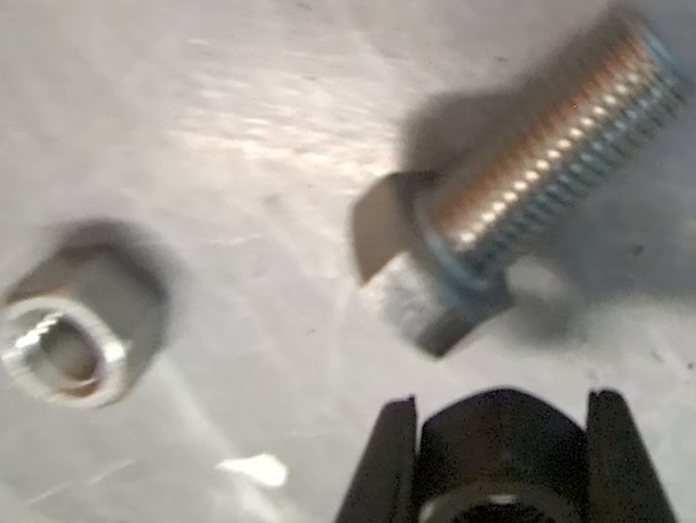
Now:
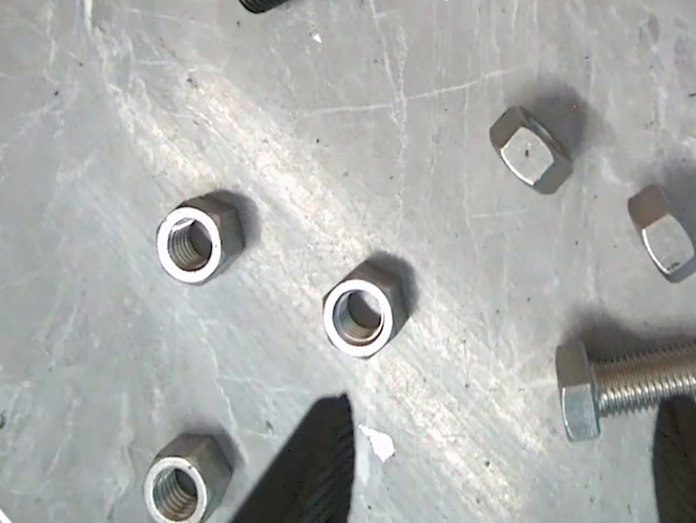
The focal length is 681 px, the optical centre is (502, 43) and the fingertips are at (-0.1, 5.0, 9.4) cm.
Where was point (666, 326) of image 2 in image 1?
[541, 43]
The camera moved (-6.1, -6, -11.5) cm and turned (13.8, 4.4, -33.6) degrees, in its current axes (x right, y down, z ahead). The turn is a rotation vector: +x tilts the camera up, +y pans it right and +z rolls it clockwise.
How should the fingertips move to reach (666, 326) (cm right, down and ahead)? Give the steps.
In image 1: (541, 43)
Lens distortion: small
With the camera's turn undone = (541, 43) rotated by (-13.8, -4.4, 33.6) degrees = (437, 208)
Disparity in x = 437 − 666 = -229 px
Pixels from centre = 437 − 502 = -65 px
Depth = (focal length × move right − pixels from centre × move ahead) ÷ disparity = (681 × (-6.1) − (-65) × (-11.5)) ÷ (-229) = (-4154.1 − 747.5) ÷ (-229) = -4901.6 ÷ (-229) = 21.4 cm
Right of the camera ≈ 5.2 cm
Down from the camera ≈ 8.3 cm
Offset = (right, down, depth) − fingertips = (5.2, 8.3, 21.4) − (-0.1, 5.0, 9.4) = (5.3, 3.3, 12.0) cm
Would closing now pinch that exact spot? no
